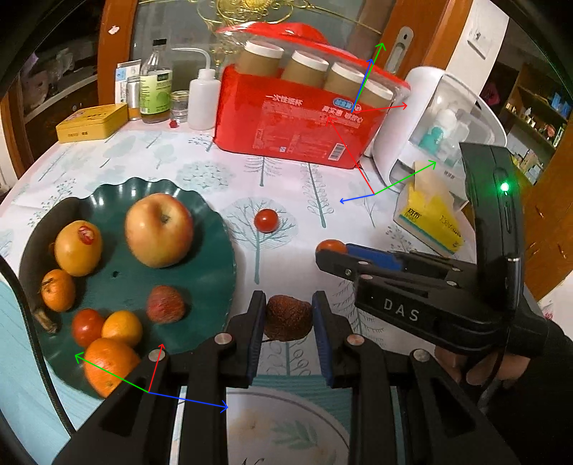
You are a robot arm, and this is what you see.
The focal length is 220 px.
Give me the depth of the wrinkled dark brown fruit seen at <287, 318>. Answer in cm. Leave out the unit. 11.1
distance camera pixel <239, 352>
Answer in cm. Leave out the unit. 7.2
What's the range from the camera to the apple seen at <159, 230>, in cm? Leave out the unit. 15.5
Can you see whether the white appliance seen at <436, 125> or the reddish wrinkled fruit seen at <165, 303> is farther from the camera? white appliance
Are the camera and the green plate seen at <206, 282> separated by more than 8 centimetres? yes
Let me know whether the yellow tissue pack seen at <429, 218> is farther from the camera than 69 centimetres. no
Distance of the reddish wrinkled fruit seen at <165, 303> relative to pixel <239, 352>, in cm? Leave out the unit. 10.4
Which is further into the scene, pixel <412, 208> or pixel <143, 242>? pixel <412, 208>
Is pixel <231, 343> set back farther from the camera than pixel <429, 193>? no
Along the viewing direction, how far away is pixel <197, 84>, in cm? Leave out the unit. 30.7
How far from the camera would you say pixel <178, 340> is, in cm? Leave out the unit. 14.7
